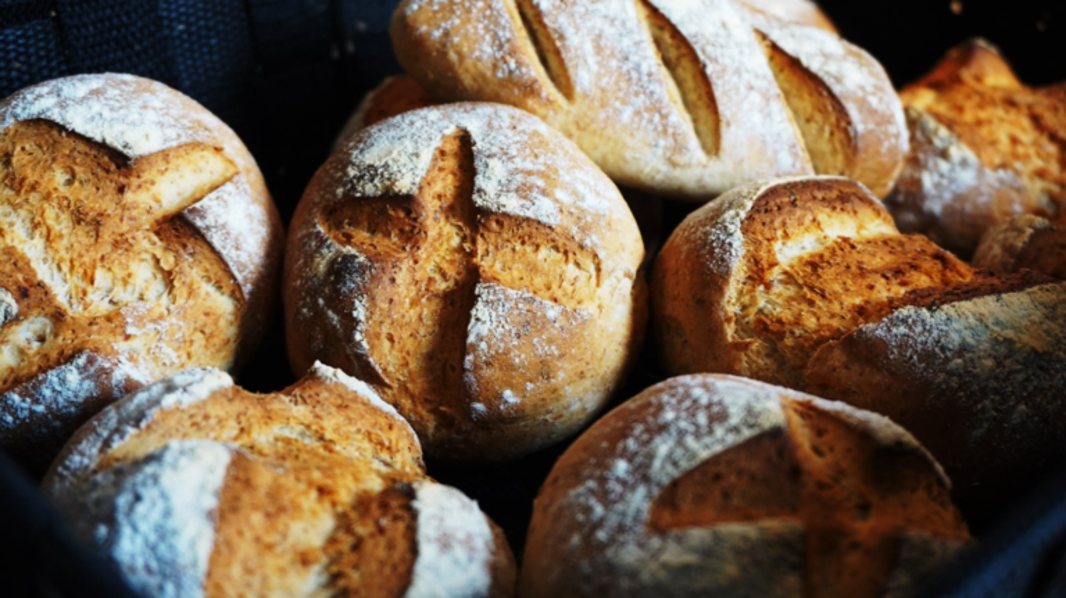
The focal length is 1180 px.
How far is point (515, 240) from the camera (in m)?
0.333
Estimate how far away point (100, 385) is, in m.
0.315
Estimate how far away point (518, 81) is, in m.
0.377
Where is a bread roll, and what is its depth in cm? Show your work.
Position in the image: (869, 326)
Endpoints: (672, 237), (1063, 415)
Size in pixels = √((1063 - 672)² + (415 - 237)²) = 430 px
Real size ≈ 12.0 cm
Distance = focal length × real size / size in pixels = 1180 × 12.0 / 430 = 32.9 cm
